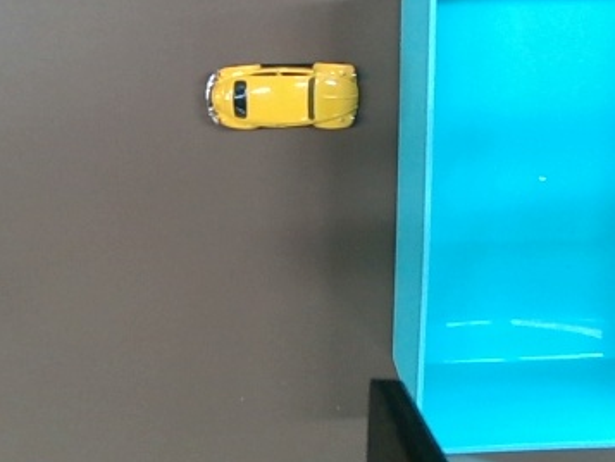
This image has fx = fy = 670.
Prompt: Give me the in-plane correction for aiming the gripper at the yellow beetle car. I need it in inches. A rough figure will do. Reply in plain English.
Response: Slide 3 inches right and 2 inches up.

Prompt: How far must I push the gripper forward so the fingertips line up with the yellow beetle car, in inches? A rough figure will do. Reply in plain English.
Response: Around 12 inches forward.

